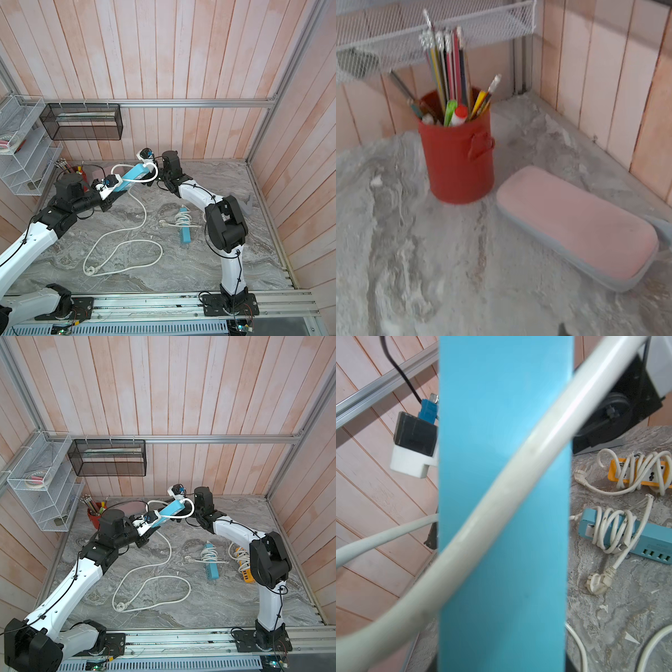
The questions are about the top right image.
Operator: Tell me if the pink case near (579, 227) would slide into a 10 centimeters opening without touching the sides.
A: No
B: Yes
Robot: B
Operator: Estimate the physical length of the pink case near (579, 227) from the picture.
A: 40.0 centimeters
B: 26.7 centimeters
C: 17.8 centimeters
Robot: C
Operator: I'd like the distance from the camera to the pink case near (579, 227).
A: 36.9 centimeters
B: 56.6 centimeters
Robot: A
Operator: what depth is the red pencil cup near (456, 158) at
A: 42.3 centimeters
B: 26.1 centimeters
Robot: A
